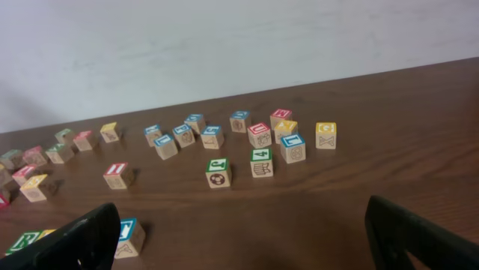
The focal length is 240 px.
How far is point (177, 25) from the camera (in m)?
0.542
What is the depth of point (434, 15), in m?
0.533
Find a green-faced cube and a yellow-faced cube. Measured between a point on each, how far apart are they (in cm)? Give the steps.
Green-faced cube: pixel (262, 156), depth ≈ 34.7 cm
Yellow-faced cube: pixel (326, 128), depth ≈ 38.1 cm
Difference across the image ≈ 11.2 cm
Depth difference = 38.1 − 34.7 = 3.4 cm
Distance = √(difference across the image² + depth difference²) = √(11.2² + 3.4²) = 11.7 cm
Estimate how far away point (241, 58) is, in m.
0.580
